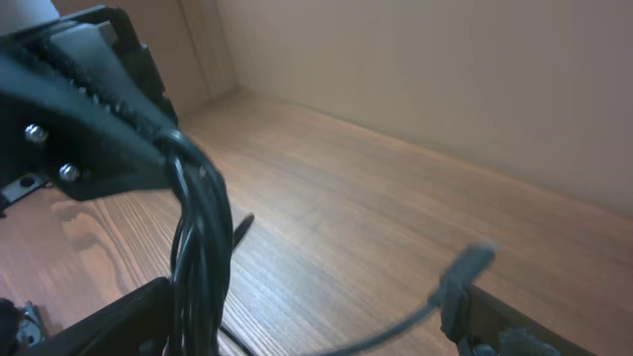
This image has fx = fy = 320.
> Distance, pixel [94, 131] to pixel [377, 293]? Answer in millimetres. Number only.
450
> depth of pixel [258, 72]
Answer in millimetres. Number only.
1014
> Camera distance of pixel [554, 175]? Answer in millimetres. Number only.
588
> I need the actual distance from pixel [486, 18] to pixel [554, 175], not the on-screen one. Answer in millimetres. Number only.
312
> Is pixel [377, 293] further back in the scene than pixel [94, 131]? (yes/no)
Yes.
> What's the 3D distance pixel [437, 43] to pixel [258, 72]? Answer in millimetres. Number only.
586
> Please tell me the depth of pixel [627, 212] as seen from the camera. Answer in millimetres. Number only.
533
